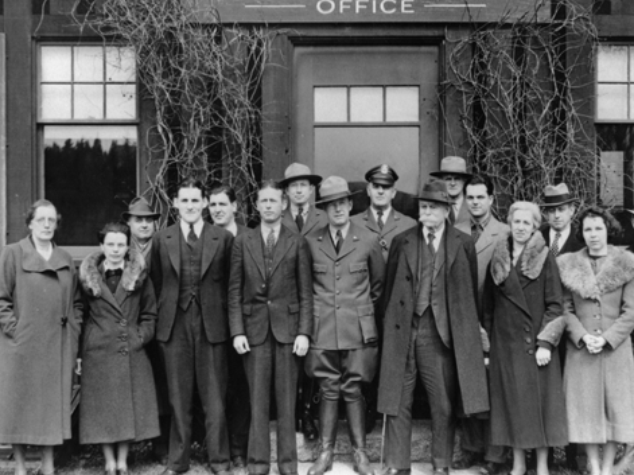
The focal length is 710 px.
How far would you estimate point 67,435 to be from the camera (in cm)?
488

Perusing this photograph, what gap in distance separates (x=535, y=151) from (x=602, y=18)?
1400mm

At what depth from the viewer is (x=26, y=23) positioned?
6459mm

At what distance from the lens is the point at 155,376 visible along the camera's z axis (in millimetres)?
5240

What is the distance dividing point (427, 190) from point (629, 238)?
8.72ft

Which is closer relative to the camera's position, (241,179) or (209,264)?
(209,264)

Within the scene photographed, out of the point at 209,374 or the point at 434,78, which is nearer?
the point at 209,374

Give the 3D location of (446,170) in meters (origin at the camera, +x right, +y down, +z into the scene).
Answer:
(1.03, -0.53, 5.59)

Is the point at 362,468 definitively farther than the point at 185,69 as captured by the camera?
No

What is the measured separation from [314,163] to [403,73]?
1162 millimetres

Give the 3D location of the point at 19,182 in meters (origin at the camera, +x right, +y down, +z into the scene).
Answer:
(-2.67, -0.50, 6.51)

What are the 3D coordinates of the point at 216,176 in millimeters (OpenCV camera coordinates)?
(-908, -547, 6444)

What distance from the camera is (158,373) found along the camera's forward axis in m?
5.24

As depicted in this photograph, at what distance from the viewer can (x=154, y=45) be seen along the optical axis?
617 cm

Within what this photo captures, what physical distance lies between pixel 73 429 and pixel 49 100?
118 inches

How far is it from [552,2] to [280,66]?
8.26ft

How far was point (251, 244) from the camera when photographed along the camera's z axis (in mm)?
4932

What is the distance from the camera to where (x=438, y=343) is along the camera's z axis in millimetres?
4792

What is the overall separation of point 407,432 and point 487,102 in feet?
9.92

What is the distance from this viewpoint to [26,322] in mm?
4800

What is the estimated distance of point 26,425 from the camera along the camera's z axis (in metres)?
4.77
